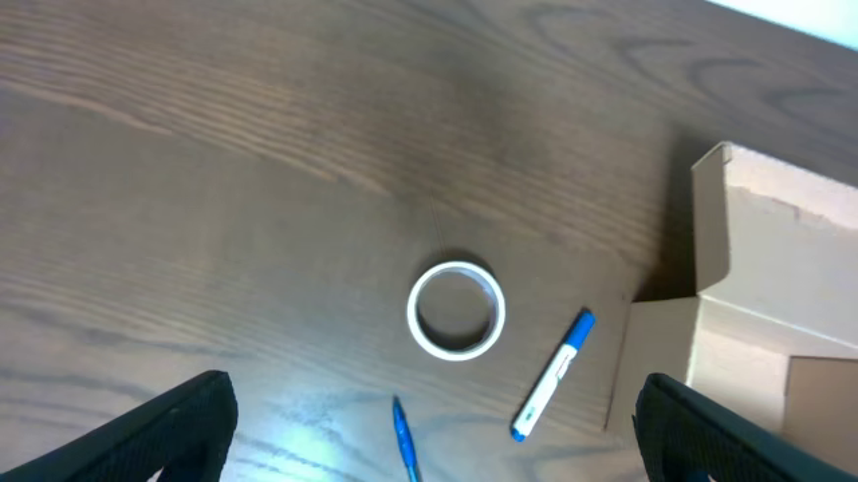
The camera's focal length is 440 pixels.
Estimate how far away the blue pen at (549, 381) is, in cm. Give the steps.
True size ≈ 14.1 cm
Edges: (515, 438), (591, 312)
Size in the image = √((591 - 515)² + (438 - 312)²) = 147 px
Depth = focal length × true size / size in the image = 440 × 14.1 / 147 = 42.2 cm
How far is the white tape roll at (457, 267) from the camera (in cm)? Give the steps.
True size ≈ 9.3 cm
Edges: (455, 261), (455, 360)
Size in the image = 360 - 261 = 99 px
Depth = focal length × true size / size in the image = 440 × 9.3 / 99 = 41.3 cm
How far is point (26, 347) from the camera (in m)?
0.375
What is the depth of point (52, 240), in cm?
39.2
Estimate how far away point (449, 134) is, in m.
0.458
